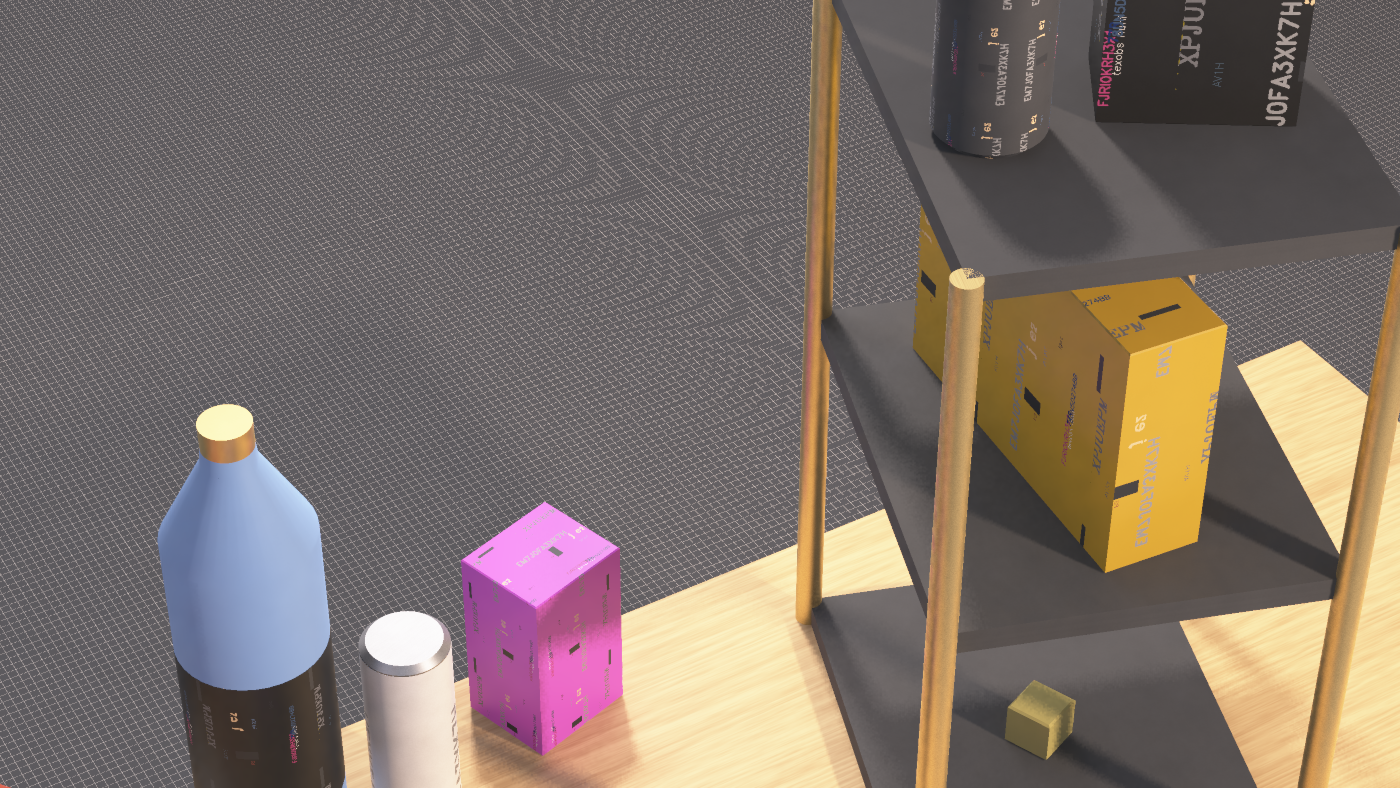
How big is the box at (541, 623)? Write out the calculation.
True size ≈ 15.0 cm
Edges: (538, 506), (546, 752)
Apparent size = √((546 - 538)² + (752 - 506)²) = 246 px
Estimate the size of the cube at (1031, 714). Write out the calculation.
True size ≈ 4.1 cm
Edges: (1010, 704), (1069, 734)
Apparent size = √((1069 - 1010)² + (734 - 704)²) = 66 px
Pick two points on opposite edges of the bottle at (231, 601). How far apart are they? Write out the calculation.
True size ≈ 8.6 cm
Edges: (168, 608), (325, 591)
Apparent size = √((325 - 168)² + (608 - 591)²) = 158 px
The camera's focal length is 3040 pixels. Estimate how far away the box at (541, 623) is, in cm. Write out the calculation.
Distance from the camera = focal length × true size / apparent size = 3040 × 15.0 / 246 = 185.4 cm
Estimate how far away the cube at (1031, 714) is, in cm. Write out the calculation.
Distance from the camera = focal length × true size / apparent size = 3040 × 4.1 / 66 = 188.8 cm
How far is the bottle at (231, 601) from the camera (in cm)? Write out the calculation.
Distance from the camera = focal length × true size / apparent size = 3040 × 8.6 / 158 = 165.5 cm
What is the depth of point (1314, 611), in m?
1.95
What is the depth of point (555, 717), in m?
1.84
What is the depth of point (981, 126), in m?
1.49
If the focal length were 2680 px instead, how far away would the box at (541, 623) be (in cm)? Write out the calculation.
Distance from the camera = focal length × true size / apparent size = 2680 × 15.0 / 246 = 163.4 cm
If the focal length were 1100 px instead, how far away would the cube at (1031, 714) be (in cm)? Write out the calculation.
Distance from the camera = focal length × true size / apparent size = 1100 × 4.1 / 66 = 68.3 cm
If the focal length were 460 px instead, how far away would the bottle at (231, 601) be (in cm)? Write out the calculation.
Distance from the camera = focal length × true size / apparent size = 460 × 8.6 / 158 = 25.0 cm
